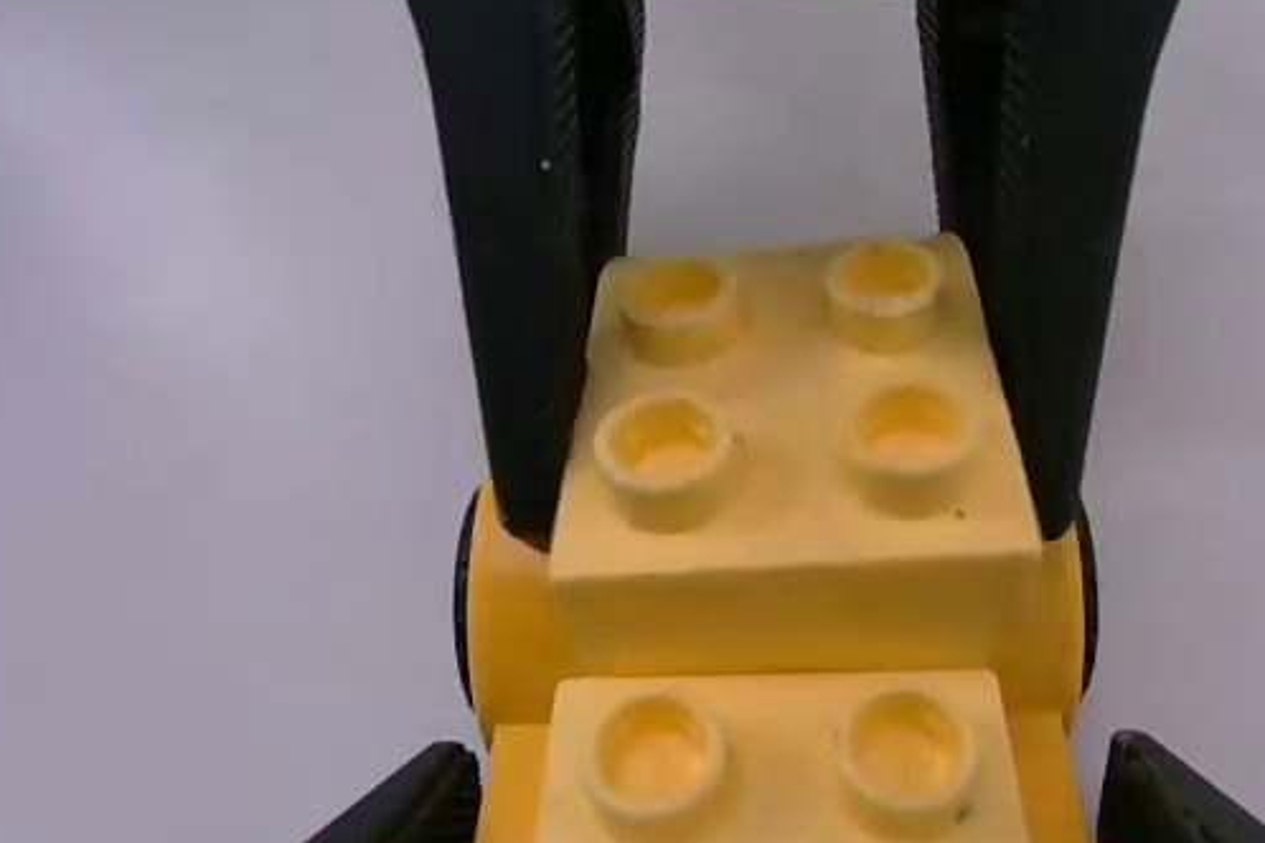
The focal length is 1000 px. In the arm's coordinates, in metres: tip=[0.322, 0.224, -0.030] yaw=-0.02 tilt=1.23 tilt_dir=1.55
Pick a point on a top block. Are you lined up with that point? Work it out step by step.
Top block: at (796, 455)
Spot straight below the gripper: (787, 795)
Error right in the picture ~ 0.001 m
Error up in the picture ~ 0.010 m
Picture right, in the arm's axes = (cos(yaw), sin(yaw)) = (cos(-0.02), sin(-0.02)) = (1.000, -0.020)
Picture up, in the arm's axes = (-sin(yaw), cos(yaw)) = (0.020, 1.000)
Move = error right * picture right + error up * picture up = 0.001 * (1.000, -0.020) + 0.010 * (0.020, 1.000) = (0.001, 0.010) m
Goal = tip + move = (0.322, 0.224) + (0.001, 0.010) = (0.323, 0.234) m
Length of the move = sqrt(0.001**2 + 0.010**2) = 0.010 m
Lined up (within 0.02 m)? 0.010 < 0.02, so yes
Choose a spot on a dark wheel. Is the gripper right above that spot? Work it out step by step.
Dark wheel: at (458, 623)
Spot straight below the gripper: (787, 795)
Error right in the picture ~ -0.031 m
Error up in the picture ~ 0.011 m
Picture right, in the arm's axes = (cos(yaw), sin(yaw)) = (cos(-0.02), sin(-0.02)) = (1.000, -0.020)
Picture up, in the arm's axes = (-sin(yaw), cos(yaw)) = (0.020, 1.000)
Move = error right * picture right + error up * picture up = -0.031 * (1.000, -0.020) + 0.011 * (0.020, 1.000) = (-0.031, 0.012) m
Goal = tip + move = (0.322, 0.224) + (-0.031, 0.012) = (0.291, 0.236) m
Length of the move = sqrt((-0.031)**2 + 0.012**2) = 0.033 m
Lined up (within 0.02 m)? 0.033 >= 0.02, so no
